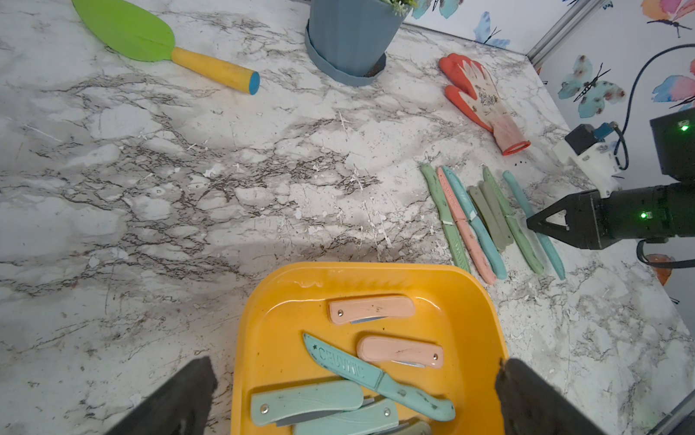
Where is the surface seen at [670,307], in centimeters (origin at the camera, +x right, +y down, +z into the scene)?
(59.2, 15.3, 53.4)

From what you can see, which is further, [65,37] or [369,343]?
[65,37]

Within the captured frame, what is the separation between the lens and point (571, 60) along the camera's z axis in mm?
736

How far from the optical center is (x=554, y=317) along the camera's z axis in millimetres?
414

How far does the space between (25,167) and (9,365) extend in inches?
5.88

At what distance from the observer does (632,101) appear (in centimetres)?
64.0

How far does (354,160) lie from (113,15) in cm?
32.0

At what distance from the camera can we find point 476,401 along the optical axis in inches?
11.27

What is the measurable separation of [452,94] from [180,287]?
50.5 centimetres

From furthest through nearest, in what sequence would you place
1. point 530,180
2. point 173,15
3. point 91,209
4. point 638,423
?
1. point 530,180
2. point 638,423
3. point 173,15
4. point 91,209

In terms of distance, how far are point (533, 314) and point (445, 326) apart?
167 mm

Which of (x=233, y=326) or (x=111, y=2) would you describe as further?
(x=111, y=2)

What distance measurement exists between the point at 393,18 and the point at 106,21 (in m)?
0.34

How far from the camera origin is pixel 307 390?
0.825 feet

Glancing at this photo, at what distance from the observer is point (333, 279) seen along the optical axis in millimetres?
269

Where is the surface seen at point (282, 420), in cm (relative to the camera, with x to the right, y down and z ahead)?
(-5.2, 15.1, 24.0)

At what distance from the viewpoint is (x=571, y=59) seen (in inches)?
28.97

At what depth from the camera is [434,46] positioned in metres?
0.59

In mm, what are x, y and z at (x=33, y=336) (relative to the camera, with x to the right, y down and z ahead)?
(-228, 80, 216)

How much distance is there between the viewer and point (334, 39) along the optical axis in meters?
0.39

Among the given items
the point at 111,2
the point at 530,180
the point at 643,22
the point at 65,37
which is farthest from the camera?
the point at 643,22

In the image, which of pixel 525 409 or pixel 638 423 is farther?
pixel 638 423

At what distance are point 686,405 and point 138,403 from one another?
709 millimetres
